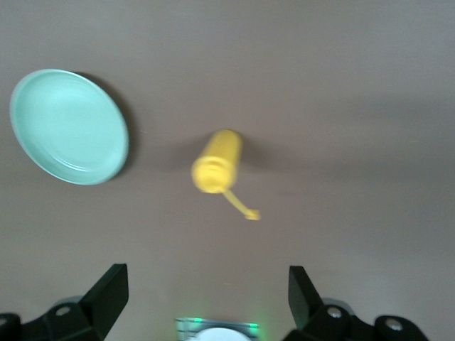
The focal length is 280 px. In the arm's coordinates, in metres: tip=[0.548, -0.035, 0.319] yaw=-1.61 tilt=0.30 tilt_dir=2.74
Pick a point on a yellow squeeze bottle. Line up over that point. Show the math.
Yellow squeeze bottle: pixel (214, 170)
Spot straight below the gripper: (241, 133)
Error right in the picture ≈ -0.024 m
Error up in the picture ≈ -0.006 m
Picture right, in the arm's axes = (cos(yaw), sin(yaw)) = (cos(-1.61), sin(-1.61)) = (-0.039, -0.999)
Picture up, in the arm's axes = (-sin(yaw), cos(yaw)) = (0.999, -0.039)
Move = error right × picture right + error up × picture up = -0.024 × (-0.039, -0.999) + (-0.006) × (0.999, -0.039) = (-0.005, 0.024) m
Goal = tip + move = (0.548, -0.035) + (-0.005, 0.024) = (0.543, -0.011) m
Distance to move = √((-0.005)² + 0.024²) = 0.025 m
Lined up to begin with (within 0.02 m)? 0.025 ≥ 0.02, so no
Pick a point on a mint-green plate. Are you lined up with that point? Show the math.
Mint-green plate: pixel (70, 127)
Spot straight below the gripper: (241, 133)
Error right in the picture ≈ -0.299 m
Error up in the picture ≈ 0.008 m
Picture right, in the arm's axes = (cos(yaw), sin(yaw)) = (cos(-1.61), sin(-1.61)) = (-0.039, -0.999)
Picture up, in the arm's axes = (-sin(yaw), cos(yaw)) = (0.999, -0.039)
Move = error right × picture right + error up × picture up = -0.299 × (-0.039, -0.999) + 0.008 × (0.999, -0.039) = (0.020, 0.298) m
Goal = tip + move = (0.548, -0.035) + (0.020, 0.298) = (0.568, 0.263) m
Distance to move = √(0.020² + 0.298²) = 0.299 m
Lined up (within 0.02 m)? 0.299 ≥ 0.02, so no
